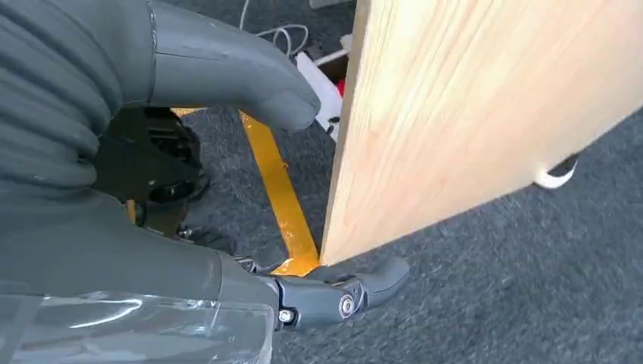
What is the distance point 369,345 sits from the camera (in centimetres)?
65.5

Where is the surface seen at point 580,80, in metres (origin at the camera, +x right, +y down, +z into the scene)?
(0.285, -0.115, 0.357)

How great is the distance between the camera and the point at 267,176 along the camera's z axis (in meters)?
0.815

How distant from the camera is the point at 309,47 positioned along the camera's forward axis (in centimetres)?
100.7

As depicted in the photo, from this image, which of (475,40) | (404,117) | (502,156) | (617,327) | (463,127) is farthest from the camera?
(617,327)

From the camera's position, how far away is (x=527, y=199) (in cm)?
81.4

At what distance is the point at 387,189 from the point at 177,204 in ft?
0.866

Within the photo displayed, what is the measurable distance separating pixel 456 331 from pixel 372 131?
0.579 m

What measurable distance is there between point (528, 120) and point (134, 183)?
45.6cm

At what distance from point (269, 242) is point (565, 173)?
72.9cm

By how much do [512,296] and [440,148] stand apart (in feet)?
1.730

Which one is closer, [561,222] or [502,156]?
[502,156]

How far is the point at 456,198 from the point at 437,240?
0.159 m

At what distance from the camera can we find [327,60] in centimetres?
84.0

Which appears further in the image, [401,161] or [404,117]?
[401,161]

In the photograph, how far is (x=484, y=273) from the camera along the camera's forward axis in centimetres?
72.9

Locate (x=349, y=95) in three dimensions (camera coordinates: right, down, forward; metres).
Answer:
(0.020, -0.063, 0.231)

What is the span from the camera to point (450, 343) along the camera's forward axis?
2.178 feet

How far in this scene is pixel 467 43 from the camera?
0.735 feet

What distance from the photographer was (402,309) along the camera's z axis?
687mm

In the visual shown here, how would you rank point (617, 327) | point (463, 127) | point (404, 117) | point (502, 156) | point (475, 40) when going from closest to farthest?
point (475, 40)
point (404, 117)
point (463, 127)
point (502, 156)
point (617, 327)

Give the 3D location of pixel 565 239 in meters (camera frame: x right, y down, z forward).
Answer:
(0.583, 0.132, 0.777)

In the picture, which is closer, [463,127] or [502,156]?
[463,127]
